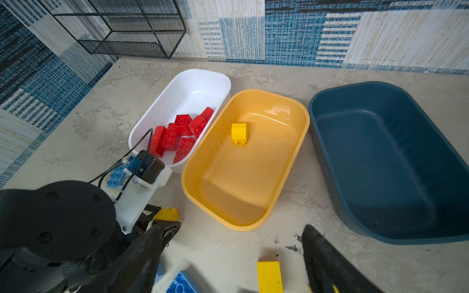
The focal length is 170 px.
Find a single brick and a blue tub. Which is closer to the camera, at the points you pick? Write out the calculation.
Single brick: at (239, 133), depth ≈ 34.9 cm
Blue tub: at (380, 165), depth ≈ 29.3 cm
Depths: 29.3 < 34.9
Answer: blue tub
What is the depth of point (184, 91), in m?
0.45
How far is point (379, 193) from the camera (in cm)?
27.3
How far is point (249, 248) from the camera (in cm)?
27.2
